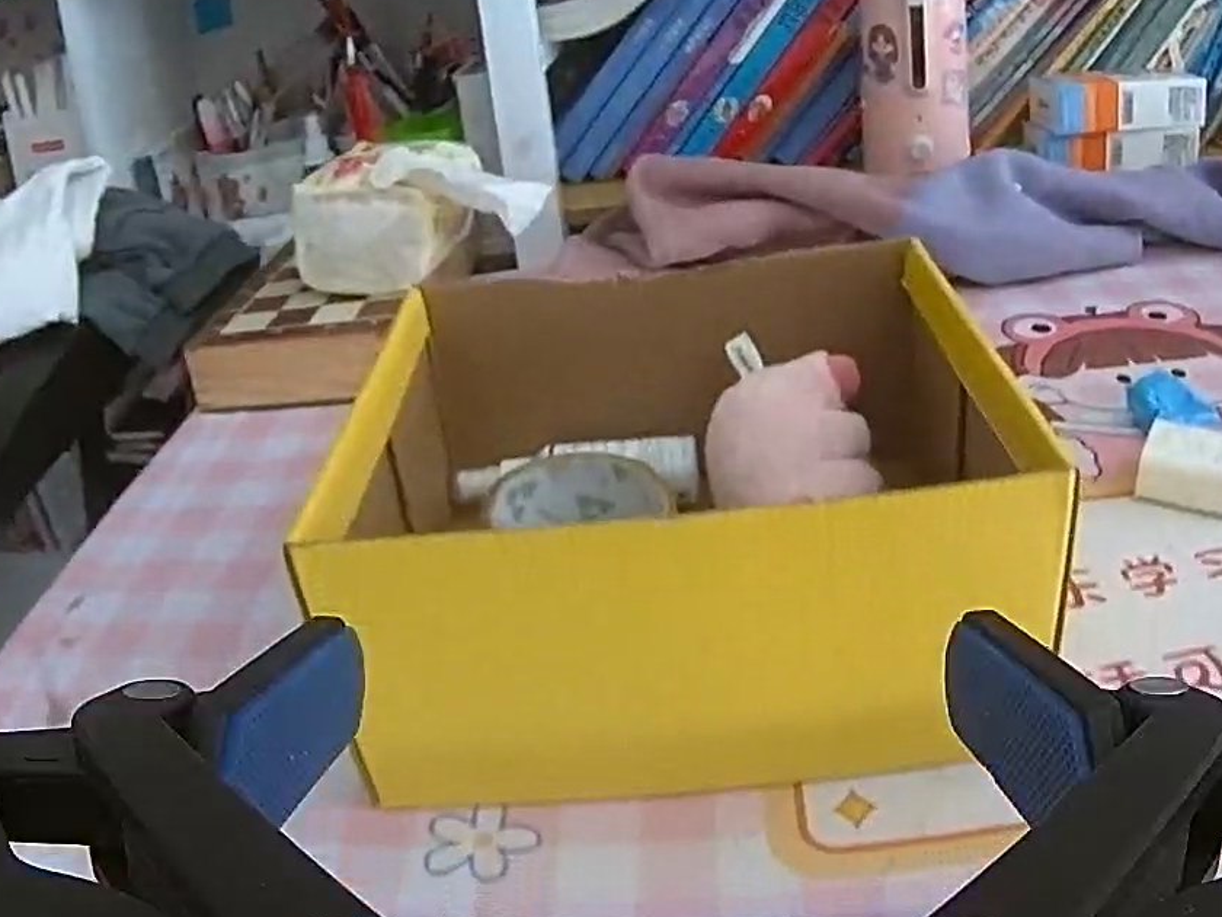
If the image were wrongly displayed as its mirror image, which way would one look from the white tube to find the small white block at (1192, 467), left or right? left
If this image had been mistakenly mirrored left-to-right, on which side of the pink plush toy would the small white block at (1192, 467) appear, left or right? left
